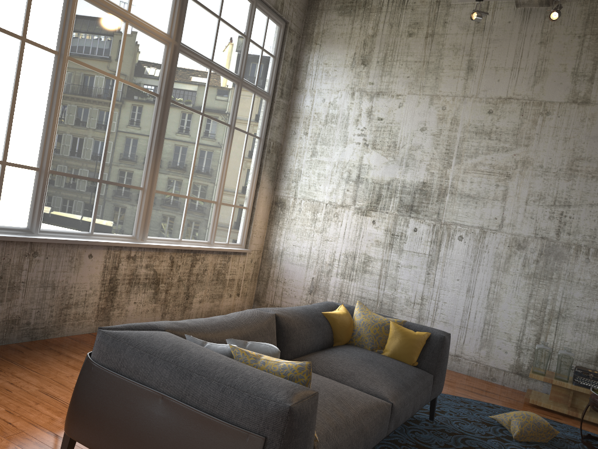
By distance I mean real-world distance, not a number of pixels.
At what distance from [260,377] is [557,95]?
564cm

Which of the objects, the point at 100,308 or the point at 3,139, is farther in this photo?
the point at 100,308

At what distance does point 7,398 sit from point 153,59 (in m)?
3.66

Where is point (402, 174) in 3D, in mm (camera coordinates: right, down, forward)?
(1412, -912, 7088)

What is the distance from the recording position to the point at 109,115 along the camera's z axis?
17.0 ft

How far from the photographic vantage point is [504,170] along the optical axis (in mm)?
6481

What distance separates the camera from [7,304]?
4.52 metres

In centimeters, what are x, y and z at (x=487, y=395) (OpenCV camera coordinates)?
(211, 173, 581)

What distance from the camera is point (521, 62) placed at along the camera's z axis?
21.1 feet

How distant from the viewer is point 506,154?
6.48 metres

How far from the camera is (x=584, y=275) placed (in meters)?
6.02

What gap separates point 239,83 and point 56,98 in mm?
2776

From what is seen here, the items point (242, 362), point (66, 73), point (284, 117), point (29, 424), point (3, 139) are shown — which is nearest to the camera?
point (242, 362)

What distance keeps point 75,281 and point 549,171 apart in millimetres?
5489

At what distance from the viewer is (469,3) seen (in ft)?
22.2

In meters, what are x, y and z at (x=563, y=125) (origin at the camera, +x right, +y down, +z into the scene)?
(3.17, -1.38, 6.20)

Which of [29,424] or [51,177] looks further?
[51,177]

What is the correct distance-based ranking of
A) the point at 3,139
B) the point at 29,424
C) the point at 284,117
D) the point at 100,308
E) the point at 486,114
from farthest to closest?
the point at 284,117 > the point at 486,114 > the point at 100,308 > the point at 3,139 > the point at 29,424

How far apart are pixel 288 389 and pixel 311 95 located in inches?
246

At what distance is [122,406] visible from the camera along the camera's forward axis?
2478 mm

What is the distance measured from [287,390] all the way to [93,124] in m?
3.85

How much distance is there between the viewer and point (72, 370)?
426 cm

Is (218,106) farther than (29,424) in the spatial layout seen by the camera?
Yes
